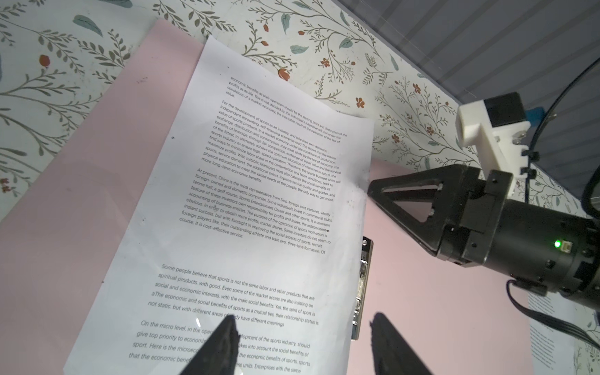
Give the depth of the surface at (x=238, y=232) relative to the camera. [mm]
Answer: Looks like 217 mm.
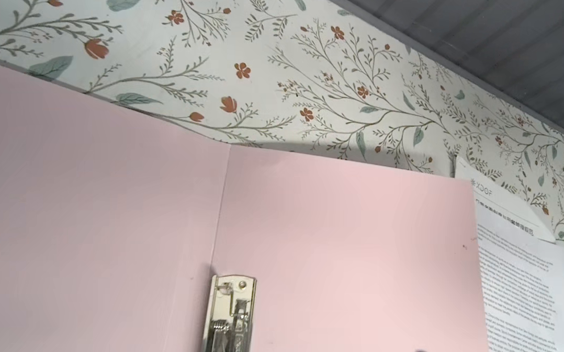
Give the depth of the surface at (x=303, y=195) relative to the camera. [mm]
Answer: Looks like 320 mm.
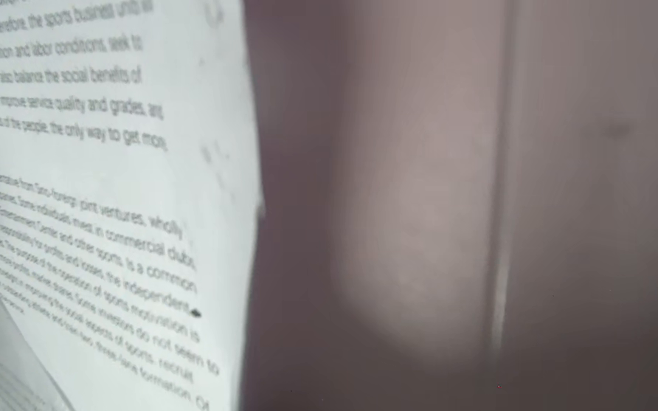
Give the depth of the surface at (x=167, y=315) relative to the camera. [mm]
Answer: Looks like 103 mm.
